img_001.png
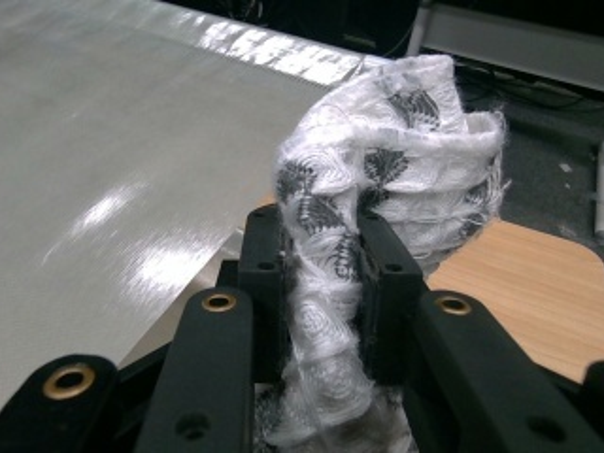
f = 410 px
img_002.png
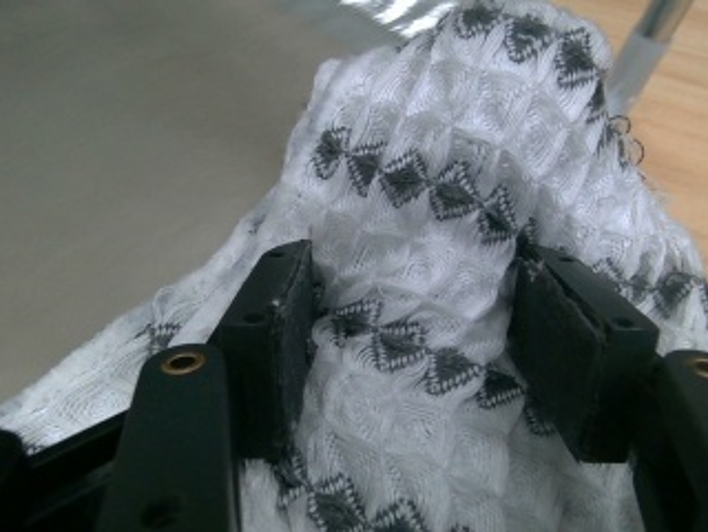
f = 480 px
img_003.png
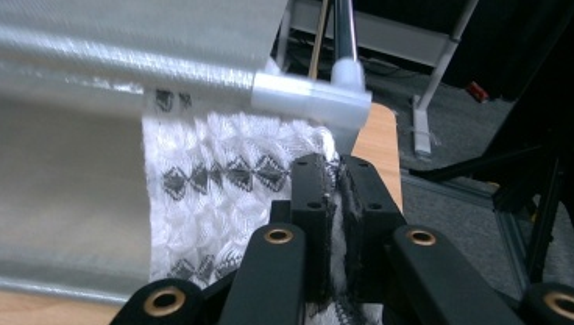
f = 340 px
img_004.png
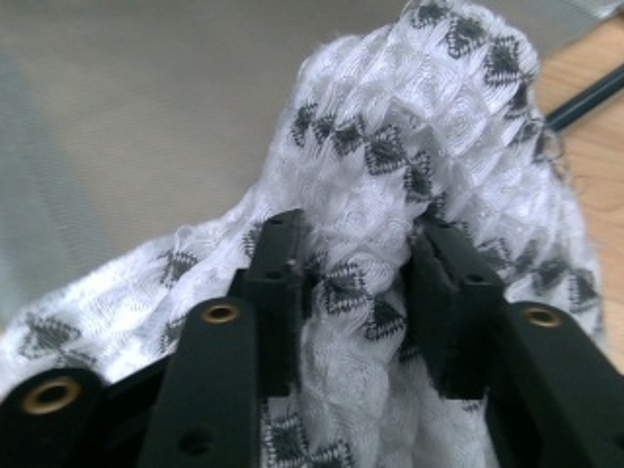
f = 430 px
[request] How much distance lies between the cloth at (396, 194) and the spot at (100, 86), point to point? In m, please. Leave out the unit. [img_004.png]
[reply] 0.133
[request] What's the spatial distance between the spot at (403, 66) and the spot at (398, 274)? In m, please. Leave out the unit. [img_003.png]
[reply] 1.831
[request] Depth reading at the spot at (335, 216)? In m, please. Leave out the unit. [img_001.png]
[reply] 0.093
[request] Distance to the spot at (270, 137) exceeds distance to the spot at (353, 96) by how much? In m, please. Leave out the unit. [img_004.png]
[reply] 0.054
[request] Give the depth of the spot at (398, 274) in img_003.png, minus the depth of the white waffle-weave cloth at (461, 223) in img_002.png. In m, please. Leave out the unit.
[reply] -0.024
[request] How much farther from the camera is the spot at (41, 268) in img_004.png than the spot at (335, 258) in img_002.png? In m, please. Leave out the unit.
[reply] 0.034
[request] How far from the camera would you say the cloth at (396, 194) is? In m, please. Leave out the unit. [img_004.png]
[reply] 0.095
